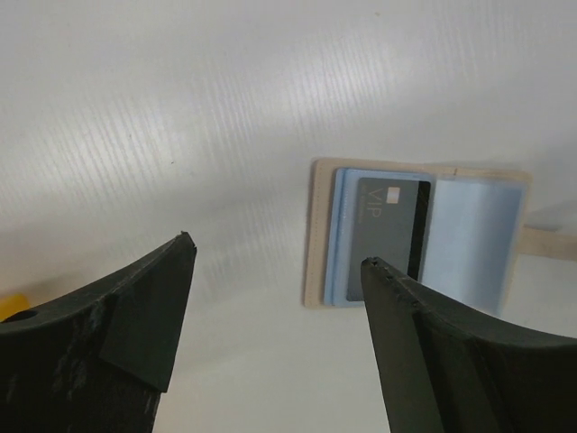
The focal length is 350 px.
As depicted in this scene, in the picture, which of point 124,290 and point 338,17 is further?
point 338,17

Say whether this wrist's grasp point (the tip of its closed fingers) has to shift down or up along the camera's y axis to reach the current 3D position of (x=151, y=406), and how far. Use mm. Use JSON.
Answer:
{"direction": "down", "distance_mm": 38}

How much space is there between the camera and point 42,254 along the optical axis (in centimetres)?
20.9

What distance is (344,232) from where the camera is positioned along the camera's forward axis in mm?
236

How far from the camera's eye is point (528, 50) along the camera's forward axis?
24.6cm

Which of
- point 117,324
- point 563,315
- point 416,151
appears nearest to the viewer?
point 117,324

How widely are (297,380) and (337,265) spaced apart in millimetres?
94

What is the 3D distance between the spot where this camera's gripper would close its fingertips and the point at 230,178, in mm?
92

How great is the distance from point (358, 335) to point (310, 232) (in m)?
0.090

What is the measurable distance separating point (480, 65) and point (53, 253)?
11.95 inches

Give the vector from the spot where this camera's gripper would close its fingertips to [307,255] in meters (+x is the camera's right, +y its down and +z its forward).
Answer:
(0.018, 0.005, 0.091)

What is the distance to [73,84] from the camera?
7.68 inches

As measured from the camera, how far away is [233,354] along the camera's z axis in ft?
0.807

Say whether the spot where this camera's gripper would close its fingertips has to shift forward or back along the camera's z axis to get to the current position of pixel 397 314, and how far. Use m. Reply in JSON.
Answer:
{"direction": "back", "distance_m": 0.048}

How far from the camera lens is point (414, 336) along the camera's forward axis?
8.8 cm

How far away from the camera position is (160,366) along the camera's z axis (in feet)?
0.375

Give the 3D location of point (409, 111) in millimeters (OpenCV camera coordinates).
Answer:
(80, -74, 237)

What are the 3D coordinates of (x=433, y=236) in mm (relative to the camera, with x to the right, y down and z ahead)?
(101, 11, 251)

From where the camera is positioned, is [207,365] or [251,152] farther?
[207,365]

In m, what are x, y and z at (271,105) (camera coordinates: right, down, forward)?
(-0.012, -0.072, 0.219)

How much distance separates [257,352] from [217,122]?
15.8 cm

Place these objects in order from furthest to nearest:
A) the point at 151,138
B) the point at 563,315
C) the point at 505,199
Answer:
1. the point at 563,315
2. the point at 505,199
3. the point at 151,138

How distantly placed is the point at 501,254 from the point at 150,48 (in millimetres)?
286

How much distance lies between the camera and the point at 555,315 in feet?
0.981

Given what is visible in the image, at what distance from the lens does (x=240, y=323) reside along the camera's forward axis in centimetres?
24.2

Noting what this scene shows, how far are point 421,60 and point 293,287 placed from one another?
0.175m

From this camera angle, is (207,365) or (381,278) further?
(207,365)
